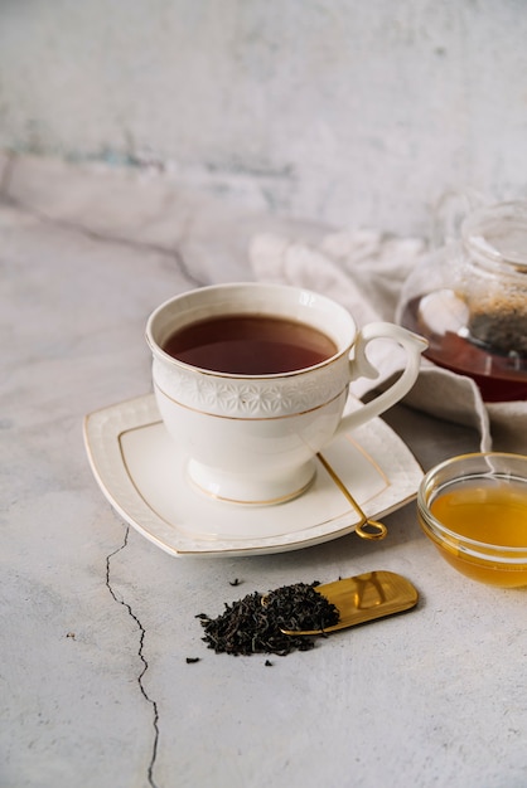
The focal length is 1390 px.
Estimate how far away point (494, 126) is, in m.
0.78
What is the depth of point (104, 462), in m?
0.60
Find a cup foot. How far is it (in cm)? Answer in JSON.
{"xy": [251, 485], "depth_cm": 58.3}
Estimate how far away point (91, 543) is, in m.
0.58
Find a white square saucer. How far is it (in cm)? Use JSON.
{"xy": [231, 525], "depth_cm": 57.0}
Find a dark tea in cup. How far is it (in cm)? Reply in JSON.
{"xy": [250, 345], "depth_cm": 59.4}
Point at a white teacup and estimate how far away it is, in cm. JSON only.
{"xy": [265, 404], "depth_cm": 55.0}
